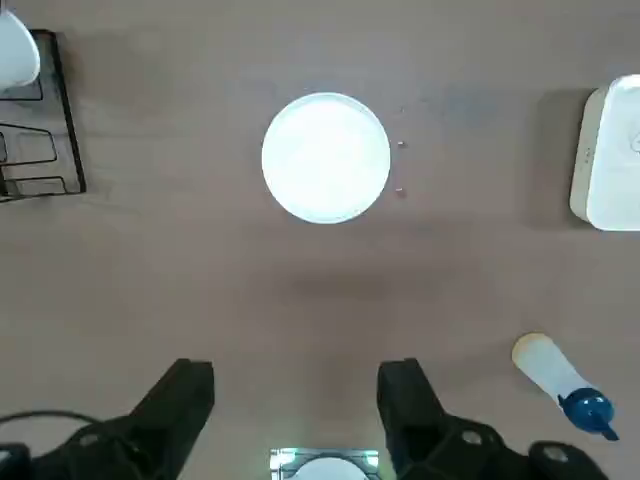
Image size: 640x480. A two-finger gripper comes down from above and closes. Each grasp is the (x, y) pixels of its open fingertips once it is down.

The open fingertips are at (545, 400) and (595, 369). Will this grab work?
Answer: No

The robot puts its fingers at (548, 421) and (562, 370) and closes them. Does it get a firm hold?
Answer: No

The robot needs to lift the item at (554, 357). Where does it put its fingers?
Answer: [[559, 421], [610, 389]]

